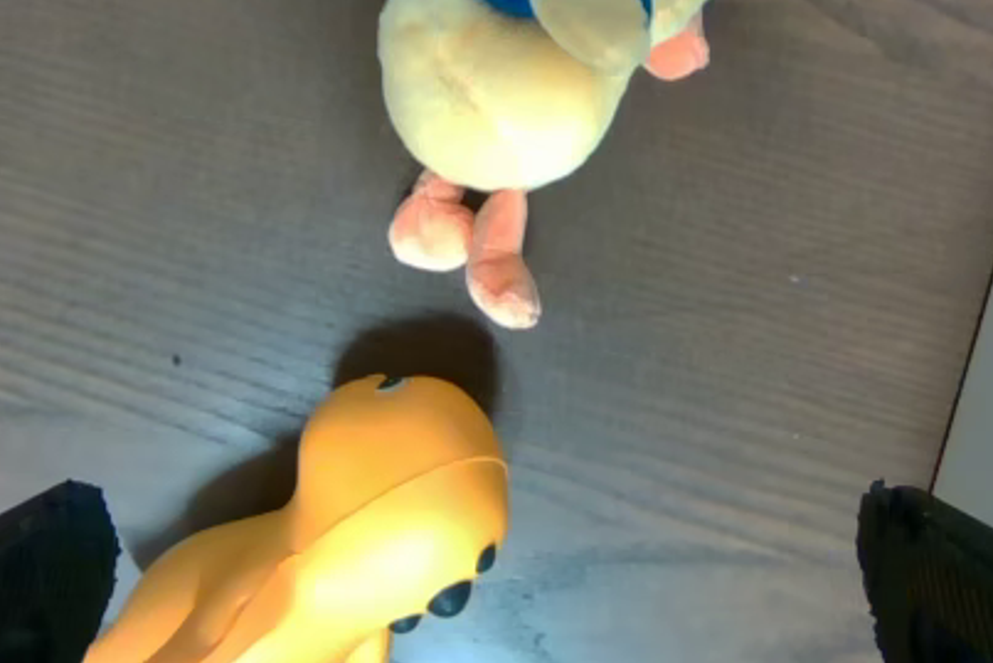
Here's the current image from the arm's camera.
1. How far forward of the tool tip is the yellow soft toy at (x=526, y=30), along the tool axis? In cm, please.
13.9 centimeters
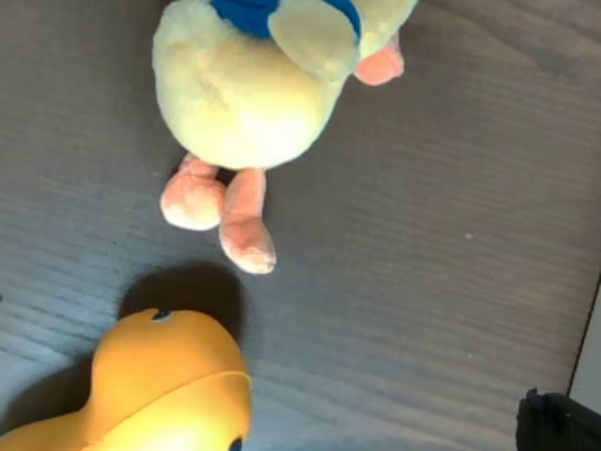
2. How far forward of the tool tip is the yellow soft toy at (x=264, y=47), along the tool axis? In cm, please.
13.9 centimeters
